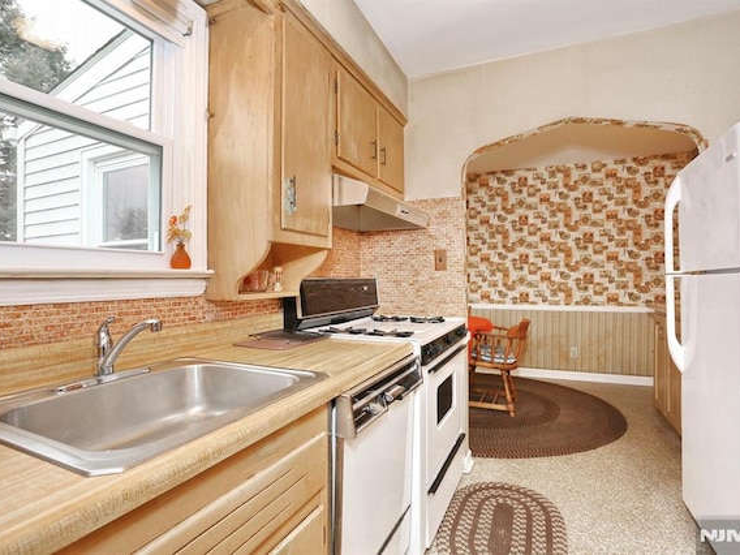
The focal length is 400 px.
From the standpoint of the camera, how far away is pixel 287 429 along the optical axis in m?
0.93

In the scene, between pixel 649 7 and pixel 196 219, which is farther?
pixel 649 7

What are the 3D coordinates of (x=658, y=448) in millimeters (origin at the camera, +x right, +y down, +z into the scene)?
(1982, 1177, 2797)

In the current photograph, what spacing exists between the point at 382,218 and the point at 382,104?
760 millimetres

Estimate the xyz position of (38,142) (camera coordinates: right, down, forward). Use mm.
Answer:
(-1020, -415, 1212)

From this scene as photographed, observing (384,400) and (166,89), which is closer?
(384,400)

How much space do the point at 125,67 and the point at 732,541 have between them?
9.08 ft

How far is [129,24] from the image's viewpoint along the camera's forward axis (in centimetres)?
145

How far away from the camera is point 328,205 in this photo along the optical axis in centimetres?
193

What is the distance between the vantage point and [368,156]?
8.00 feet

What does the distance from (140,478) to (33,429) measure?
23.3 inches

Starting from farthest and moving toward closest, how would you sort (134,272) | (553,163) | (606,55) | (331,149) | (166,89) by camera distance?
1. (553,163)
2. (606,55)
3. (331,149)
4. (166,89)
5. (134,272)

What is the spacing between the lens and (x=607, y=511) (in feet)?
6.79

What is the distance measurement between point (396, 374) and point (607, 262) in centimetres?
403

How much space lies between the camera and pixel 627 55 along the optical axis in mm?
2501

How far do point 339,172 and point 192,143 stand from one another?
806 millimetres

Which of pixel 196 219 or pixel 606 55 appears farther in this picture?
pixel 606 55

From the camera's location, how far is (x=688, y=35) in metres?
2.37

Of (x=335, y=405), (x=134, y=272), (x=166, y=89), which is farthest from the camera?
(x=166, y=89)

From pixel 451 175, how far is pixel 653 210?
287 centimetres

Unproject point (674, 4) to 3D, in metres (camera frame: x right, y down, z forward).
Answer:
(1.68, -1.51, 2.24)

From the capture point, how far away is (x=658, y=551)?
69.5 inches

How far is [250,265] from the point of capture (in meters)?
1.57
